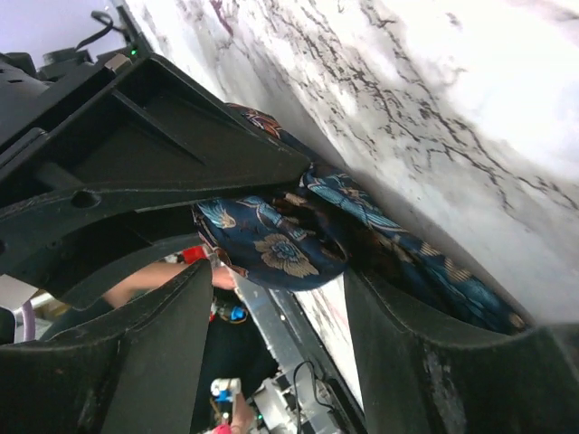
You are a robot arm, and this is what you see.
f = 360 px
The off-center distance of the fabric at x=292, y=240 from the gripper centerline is 0.6 cm to the right.
